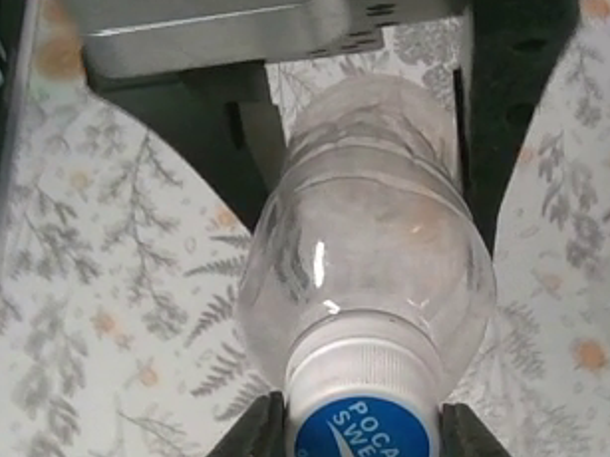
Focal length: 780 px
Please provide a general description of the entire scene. A clear plastic bottle with a white cap bearing a blue label on top is positioned between the dark fingers of a gripper. Beneath it is a pale surface patterned with grey leaves and small orange flowers.
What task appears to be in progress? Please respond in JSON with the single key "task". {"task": "grasping or handling a clear plastic bottle"}
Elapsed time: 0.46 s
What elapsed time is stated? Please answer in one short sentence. The stated elapsed time is 0.46 s.
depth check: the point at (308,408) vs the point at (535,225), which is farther point at (535,225)
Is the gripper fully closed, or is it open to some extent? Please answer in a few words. Open to some extent
